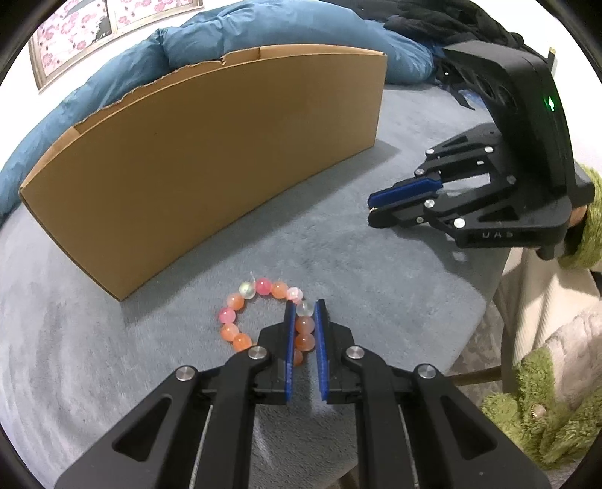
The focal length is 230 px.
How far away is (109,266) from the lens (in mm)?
109

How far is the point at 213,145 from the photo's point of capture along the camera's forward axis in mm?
115

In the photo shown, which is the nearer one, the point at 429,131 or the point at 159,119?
the point at 159,119

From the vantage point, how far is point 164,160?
0.100 metres

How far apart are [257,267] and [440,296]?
117 mm

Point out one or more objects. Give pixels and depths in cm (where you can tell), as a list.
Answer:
- grey-blue blanket [376, 285]: 13.3 cm
- green fuzzy sleeve [591, 225]
- blue duvet [263, 29]
- long brown cardboard box [211, 150]: 11.6 cm

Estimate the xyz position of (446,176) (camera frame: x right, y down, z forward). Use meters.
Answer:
(0.111, -0.059, 0.145)

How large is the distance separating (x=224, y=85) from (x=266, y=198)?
9.6cm

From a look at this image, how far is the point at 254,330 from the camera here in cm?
11.9

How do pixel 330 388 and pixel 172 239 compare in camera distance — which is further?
pixel 172 239

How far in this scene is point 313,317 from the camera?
4.65 inches

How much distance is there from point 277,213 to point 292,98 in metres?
0.084

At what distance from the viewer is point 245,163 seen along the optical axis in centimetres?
14.0

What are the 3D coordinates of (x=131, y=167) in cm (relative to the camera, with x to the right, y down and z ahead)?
(-8.5, -4.3, 8.8)

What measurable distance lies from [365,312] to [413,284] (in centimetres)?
3.8

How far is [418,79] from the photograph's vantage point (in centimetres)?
42.5

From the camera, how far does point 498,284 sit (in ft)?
0.417
